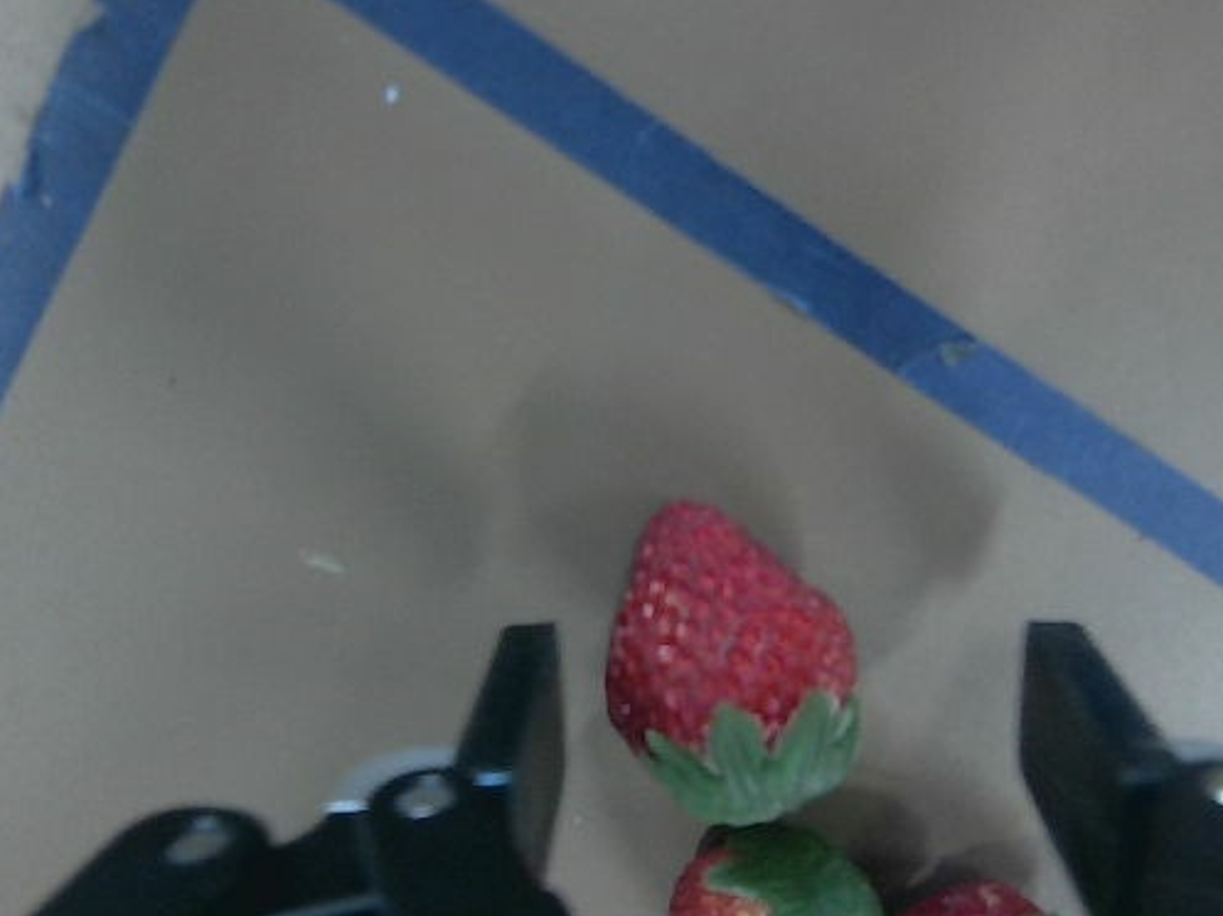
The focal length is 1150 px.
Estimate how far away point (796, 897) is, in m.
0.16
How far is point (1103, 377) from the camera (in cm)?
14.3
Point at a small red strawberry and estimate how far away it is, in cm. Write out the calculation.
Location: (729, 663)
Edges: (626, 598), (844, 774)
Size in pixels = sqrt((844 - 626)**2 + (774 - 598)**2) = 280 px
Real size ~ 3.7 cm
Depth = focal length * real size / size in pixels = 1150 * 3.7 / 280 = 15.2 cm
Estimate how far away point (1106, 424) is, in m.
0.15
